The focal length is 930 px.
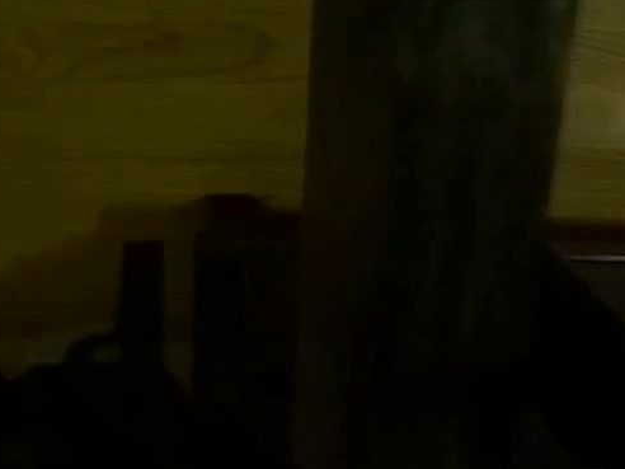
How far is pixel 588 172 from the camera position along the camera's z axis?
37.27 inches

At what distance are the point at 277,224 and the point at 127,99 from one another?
187 mm

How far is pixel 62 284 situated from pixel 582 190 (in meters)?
0.526

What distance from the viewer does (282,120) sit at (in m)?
0.899

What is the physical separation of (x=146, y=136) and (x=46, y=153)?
0.102 metres

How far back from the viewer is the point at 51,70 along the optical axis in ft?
2.821

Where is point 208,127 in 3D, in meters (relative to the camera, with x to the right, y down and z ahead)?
(-0.101, -0.104, 0.897)

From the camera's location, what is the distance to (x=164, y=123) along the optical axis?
891mm

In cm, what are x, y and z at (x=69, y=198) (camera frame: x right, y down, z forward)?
(-24.5, -3.5, 91.5)

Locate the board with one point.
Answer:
(443,107)

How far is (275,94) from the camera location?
34.97 inches

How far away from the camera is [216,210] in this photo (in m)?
0.918

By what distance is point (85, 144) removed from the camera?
0.892 m

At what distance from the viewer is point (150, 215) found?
0.930 meters

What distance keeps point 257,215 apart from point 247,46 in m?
0.162
